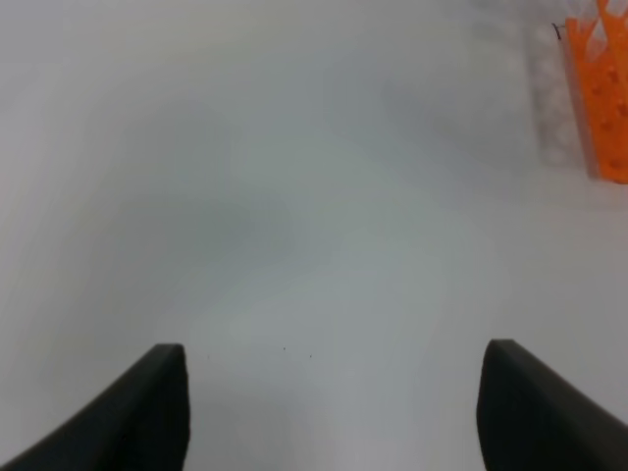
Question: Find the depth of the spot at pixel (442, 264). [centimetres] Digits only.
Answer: 36.4

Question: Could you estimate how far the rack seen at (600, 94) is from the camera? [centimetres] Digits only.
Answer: 39.9

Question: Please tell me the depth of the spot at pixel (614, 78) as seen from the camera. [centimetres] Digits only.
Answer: 38.5

